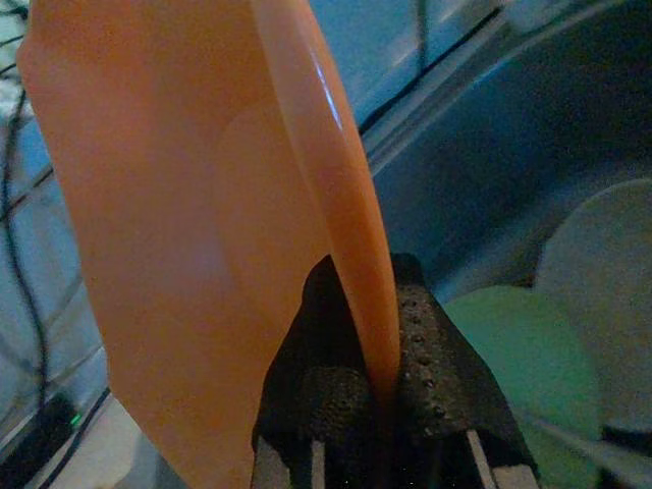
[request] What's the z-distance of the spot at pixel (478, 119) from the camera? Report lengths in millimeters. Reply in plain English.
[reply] The camera sees the spot at pixel (478, 119) at a depth of 398 mm.
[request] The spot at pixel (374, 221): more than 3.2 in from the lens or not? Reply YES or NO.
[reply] NO
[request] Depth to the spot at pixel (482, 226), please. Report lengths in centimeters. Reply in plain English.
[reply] The camera sees the spot at pixel (482, 226) at a depth of 42.7 cm.
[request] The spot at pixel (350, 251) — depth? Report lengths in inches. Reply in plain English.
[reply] The estimated depth of the spot at pixel (350, 251) from the camera is 2.4 in.
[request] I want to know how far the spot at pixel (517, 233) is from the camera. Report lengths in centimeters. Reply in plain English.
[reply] The camera sees the spot at pixel (517, 233) at a depth of 42.1 cm.
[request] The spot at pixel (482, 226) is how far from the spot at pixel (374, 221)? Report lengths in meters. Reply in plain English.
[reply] Going straight from the spot at pixel (374, 221) to the spot at pixel (482, 226) covers 0.397 m.
